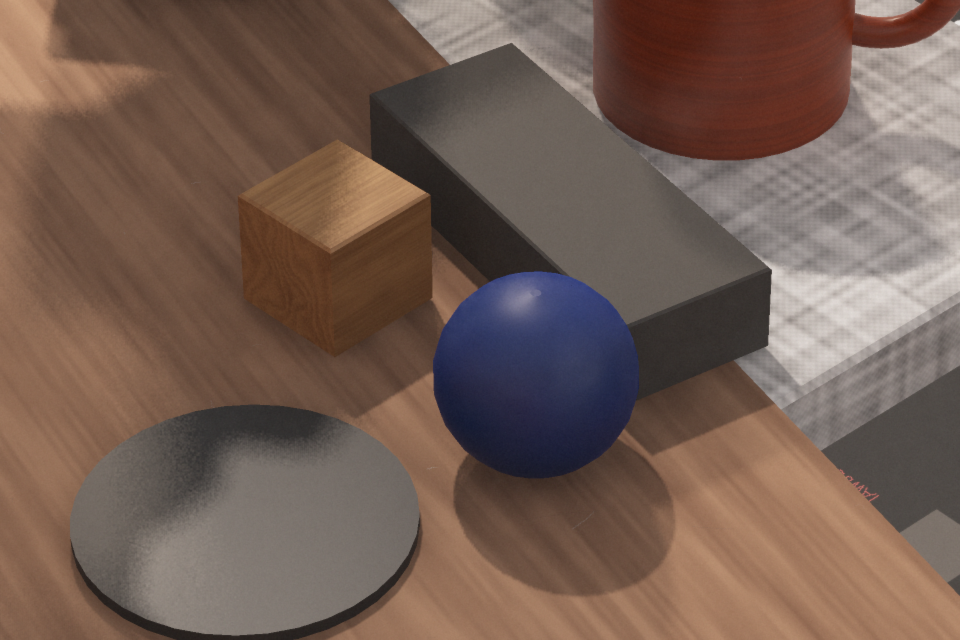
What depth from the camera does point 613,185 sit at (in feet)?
3.609

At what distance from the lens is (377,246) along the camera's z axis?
1.074m

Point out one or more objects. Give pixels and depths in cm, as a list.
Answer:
- cube (336, 247): 106.2 cm
- block (572, 209): 109.1 cm

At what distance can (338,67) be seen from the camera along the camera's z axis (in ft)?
3.940

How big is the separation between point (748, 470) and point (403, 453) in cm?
9.6

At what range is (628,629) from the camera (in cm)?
99.4

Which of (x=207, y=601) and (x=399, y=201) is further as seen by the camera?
(x=399, y=201)

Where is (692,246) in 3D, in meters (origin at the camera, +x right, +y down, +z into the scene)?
(0.061, -0.021, 1.077)

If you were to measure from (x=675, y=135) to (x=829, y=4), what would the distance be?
0.063m

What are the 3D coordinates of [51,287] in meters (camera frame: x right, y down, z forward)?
(-0.127, -0.010, 1.112)

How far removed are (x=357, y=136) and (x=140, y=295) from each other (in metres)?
0.101

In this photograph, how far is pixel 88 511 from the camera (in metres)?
1.027

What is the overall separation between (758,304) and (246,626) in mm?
185

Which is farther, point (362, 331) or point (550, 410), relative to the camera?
point (362, 331)

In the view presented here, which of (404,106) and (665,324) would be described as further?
(404,106)

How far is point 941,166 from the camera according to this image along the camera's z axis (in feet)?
3.796

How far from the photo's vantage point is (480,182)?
1.102 metres

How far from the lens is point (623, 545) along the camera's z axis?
1.020m
